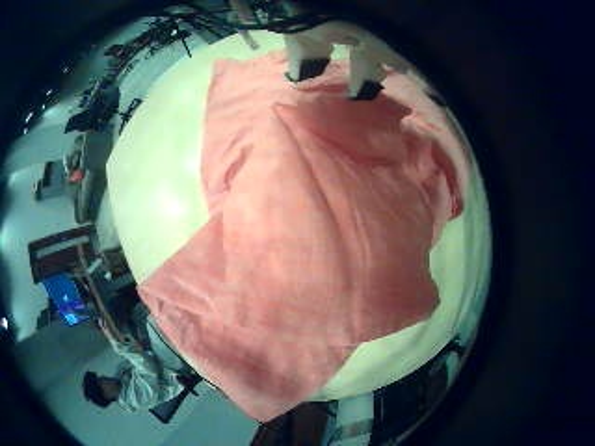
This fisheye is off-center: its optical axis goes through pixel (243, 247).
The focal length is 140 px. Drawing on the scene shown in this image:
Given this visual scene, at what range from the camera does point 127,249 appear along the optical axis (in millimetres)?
270

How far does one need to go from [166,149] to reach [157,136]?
0.145 ft

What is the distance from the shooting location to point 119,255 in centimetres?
173.9

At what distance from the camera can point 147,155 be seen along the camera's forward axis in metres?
0.175

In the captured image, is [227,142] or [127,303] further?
[127,303]

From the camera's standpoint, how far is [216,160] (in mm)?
118

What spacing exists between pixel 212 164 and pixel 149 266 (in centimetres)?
22.6

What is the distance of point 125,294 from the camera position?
1248 millimetres

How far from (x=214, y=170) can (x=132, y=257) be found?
282 mm

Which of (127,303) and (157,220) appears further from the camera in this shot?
(127,303)

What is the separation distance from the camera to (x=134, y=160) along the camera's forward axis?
0.632 feet

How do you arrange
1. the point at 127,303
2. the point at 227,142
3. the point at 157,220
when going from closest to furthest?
the point at 227,142, the point at 157,220, the point at 127,303

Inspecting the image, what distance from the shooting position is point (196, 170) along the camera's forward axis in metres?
0.147

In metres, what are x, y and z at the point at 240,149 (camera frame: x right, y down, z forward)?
(-0.002, -0.086, 0.106)

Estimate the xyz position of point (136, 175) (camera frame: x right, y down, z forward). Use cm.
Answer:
(-19.5, -13.2, 19.7)

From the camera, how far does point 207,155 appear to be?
0.119 metres

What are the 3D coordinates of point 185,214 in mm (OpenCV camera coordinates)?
(-75, -43, 169)

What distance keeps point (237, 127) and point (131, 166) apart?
0.796 feet

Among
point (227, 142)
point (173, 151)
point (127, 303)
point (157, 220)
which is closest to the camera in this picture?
point (227, 142)

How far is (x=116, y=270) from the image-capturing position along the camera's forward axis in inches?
65.75

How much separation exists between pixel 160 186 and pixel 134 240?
0.472ft
